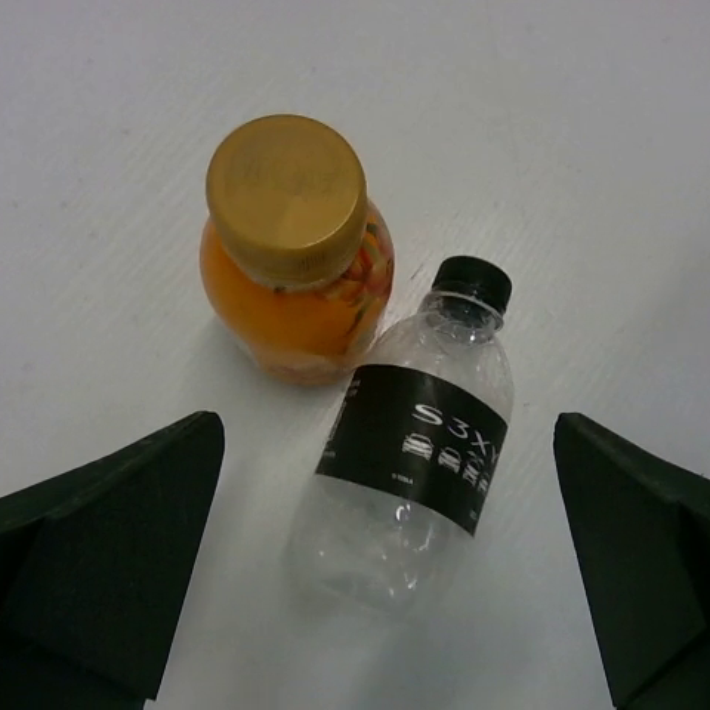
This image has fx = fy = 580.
the black cap @ x=472, y=277 distance from fingertips: 94 millimeters
the orange bottle @ x=295, y=240 distance from fingertips: 52 millimeters
the gold cap @ x=284, y=181 distance from fingertips: 65 millimeters
